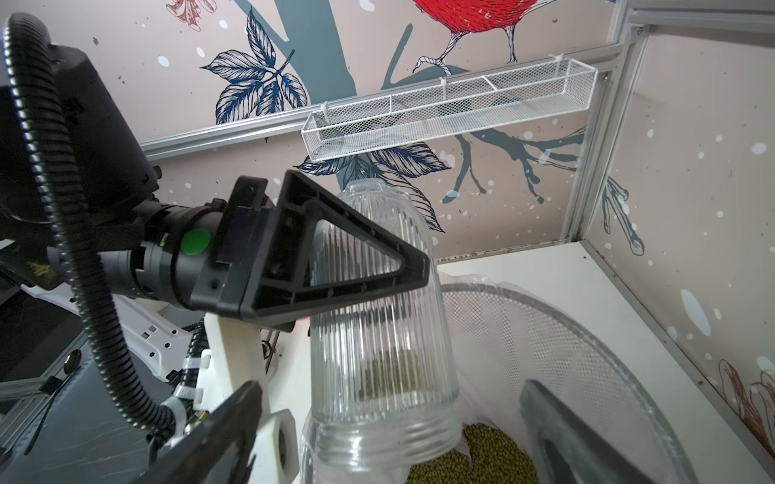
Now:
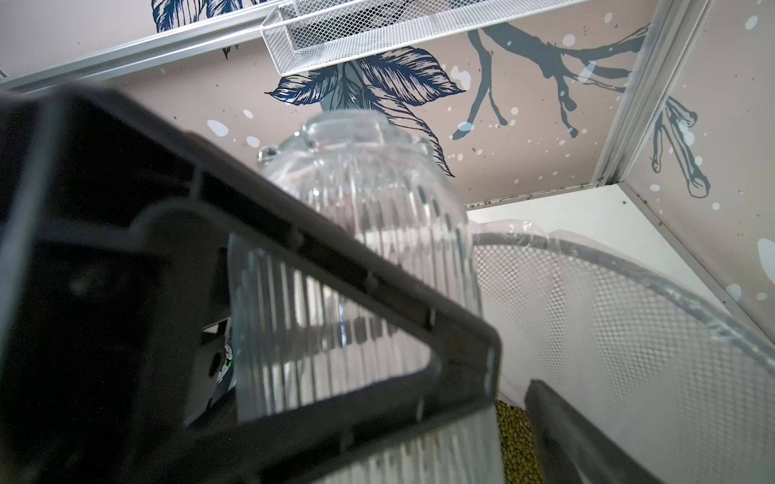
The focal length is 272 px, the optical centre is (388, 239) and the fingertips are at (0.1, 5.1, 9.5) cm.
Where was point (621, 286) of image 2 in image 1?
[540, 318]
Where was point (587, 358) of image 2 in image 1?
[532, 372]
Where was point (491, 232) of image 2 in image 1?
[461, 282]
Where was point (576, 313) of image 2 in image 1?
[520, 340]
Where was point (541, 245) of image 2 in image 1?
[492, 291]
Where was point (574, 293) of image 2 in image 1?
[516, 325]
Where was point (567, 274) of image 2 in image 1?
[510, 311]
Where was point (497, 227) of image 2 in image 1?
[465, 279]
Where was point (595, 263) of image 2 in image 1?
[524, 303]
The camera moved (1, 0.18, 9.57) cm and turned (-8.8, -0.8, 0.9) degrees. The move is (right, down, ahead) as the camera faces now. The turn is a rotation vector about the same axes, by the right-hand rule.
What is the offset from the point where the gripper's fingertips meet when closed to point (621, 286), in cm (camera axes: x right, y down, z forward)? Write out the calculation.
Match in image 1: (540, 318)
Lens distortion: small
Corrected for the turn = (540, 318) rotated by (8.8, 0.8, -0.9) degrees = (541, 272)
Disparity in x = 541 - 621 = -80 px
Pixels from centre = 541 - 388 = 153 px
Depth = (focal length * move right - pixels from centre * move ahead) / disparity = (272 * 1 - 153 * 9.57) / (-80) = (272 - 1464.21) / (-80) = -1192.21 / (-80) = 14.9 cm
Right of the camera = (x - centre x) * depth / focal length = (621 - 388) * 14.9 / 272 = 12.8 cm
Down from the camera = (y - centre y) * depth / focal length = (286 - 239) * 14.9 / 272 = 2.6 cm
Offset = (right, down, depth) - fingertips = (12.8, 2.6, 14.9) - (0.1, 5.1, 9.5) = (12.7, -2.5, 5.4) cm
Is that point where the fingertips would close? no
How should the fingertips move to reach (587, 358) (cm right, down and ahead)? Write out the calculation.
Match in image 1: (532, 372)
Lens distortion: small
Corrected for the turn = (532, 372) rotated by (8.8, 0.8, -0.9) degrees = (530, 322)
Disparity in x = 530 - 587 = -57 px
Pixels from centre = 530 - 388 = 142 px
Depth = (focal length * move right - pixels from centre * move ahead) / disparity = (272 * 1 - 142 * 9.57) / (-57) = (272 - 1358.94) / (-57) = -1086.94 / (-57) = 19.1 cm
Right of the camera: about 13.9 cm
Down from the camera: about 7.8 cm
Offset = (right, down, depth) - fingertips = (13.9, 7.8, 19.1) - (0.1, 5.1, 9.5) = (13.8, 2.7, 9.6) cm
Is that point where the fingertips would close? no
